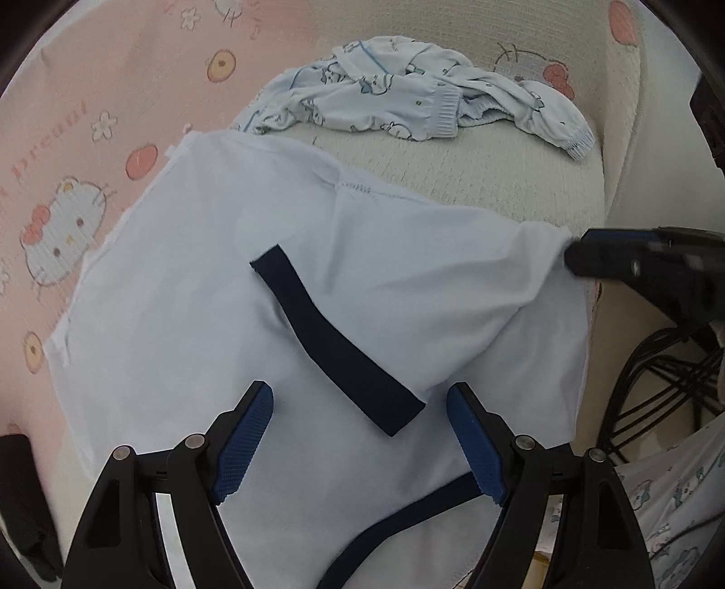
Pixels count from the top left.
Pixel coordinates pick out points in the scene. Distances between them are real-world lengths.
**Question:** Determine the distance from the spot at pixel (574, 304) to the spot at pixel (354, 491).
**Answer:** 13.7cm

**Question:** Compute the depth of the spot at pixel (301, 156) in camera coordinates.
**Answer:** 17.4cm

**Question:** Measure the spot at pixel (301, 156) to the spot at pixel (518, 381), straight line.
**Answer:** 19.0cm

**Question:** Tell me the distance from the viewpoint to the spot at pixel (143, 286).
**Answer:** 17.2cm

